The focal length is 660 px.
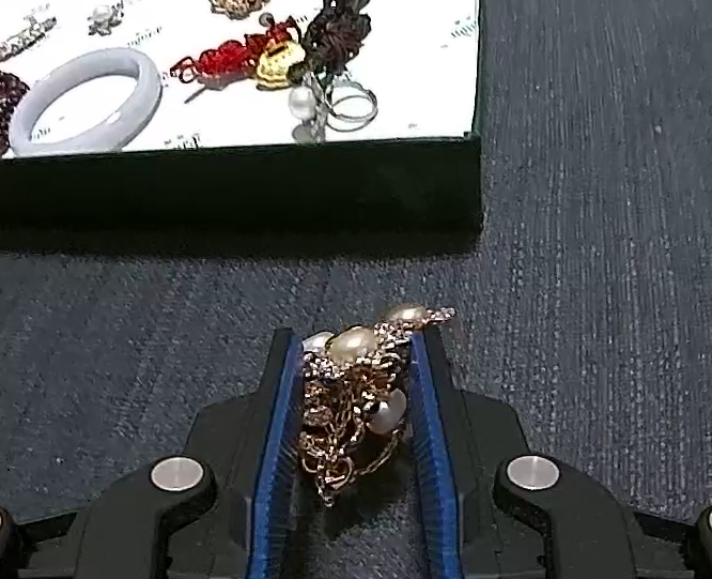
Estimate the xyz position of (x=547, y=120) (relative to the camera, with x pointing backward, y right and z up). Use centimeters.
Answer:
(-20.2, 6.2, 5.3)

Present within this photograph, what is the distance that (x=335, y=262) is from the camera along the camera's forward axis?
184 millimetres

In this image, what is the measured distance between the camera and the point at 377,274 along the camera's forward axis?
0.179m

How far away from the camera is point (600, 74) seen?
21.1cm

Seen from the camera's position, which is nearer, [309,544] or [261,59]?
[309,544]

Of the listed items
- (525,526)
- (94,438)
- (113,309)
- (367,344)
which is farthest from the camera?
(113,309)

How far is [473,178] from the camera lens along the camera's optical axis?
16.3 centimetres

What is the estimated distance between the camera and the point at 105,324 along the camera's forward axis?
0.185 m

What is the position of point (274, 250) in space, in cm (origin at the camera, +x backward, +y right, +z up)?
(-19.0, -2.4, 1.1)

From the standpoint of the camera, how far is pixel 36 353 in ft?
0.601

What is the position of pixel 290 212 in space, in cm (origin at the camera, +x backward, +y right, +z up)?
(-18.4, -1.8, 2.1)

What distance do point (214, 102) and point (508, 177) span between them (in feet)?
0.375

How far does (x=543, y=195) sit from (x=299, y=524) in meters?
0.113

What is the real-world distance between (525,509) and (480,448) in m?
0.014

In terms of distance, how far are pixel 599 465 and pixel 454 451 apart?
68 millimetres

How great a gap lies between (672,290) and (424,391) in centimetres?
9.3

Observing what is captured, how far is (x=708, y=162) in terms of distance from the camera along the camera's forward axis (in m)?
0.180

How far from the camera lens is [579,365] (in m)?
0.153

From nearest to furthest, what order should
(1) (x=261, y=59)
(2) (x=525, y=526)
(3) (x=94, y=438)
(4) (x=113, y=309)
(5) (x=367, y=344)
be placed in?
(2) (x=525, y=526)
(5) (x=367, y=344)
(3) (x=94, y=438)
(4) (x=113, y=309)
(1) (x=261, y=59)

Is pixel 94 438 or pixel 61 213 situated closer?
pixel 94 438

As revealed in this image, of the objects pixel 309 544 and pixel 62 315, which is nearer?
pixel 309 544

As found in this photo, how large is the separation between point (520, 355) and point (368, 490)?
4.9cm

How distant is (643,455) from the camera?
136mm
